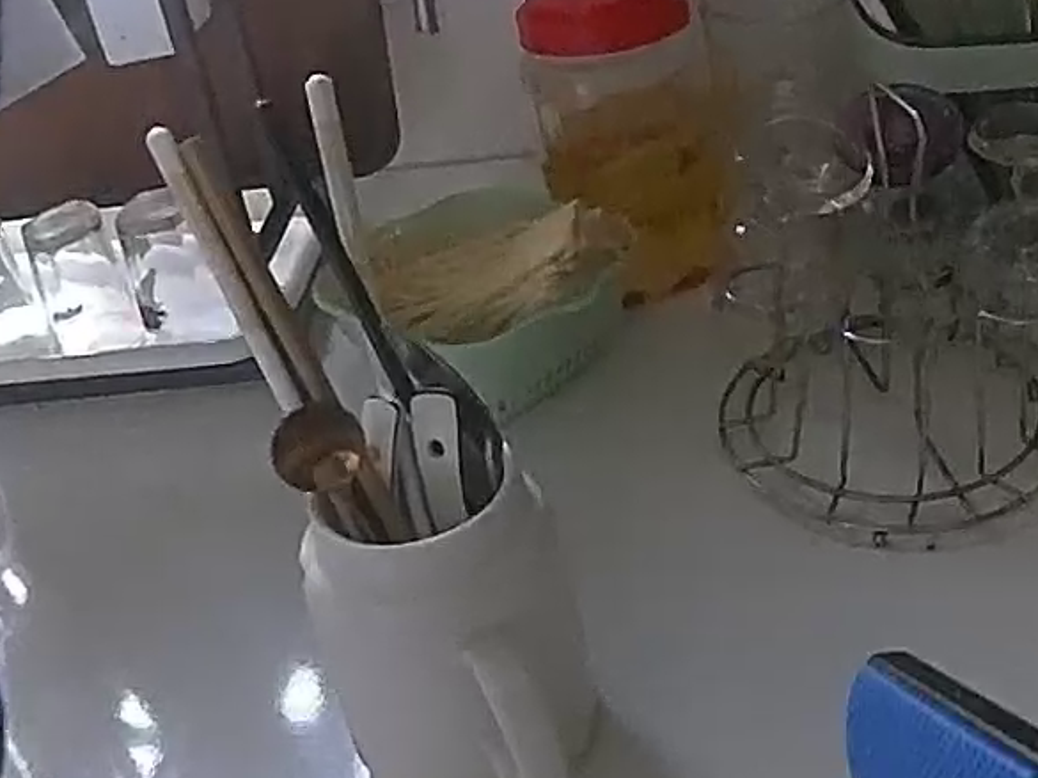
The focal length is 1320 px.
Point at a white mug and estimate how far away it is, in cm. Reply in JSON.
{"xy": [451, 643], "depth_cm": 40.0}
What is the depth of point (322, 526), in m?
0.415
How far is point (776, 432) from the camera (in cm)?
59.5
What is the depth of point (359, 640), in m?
0.410
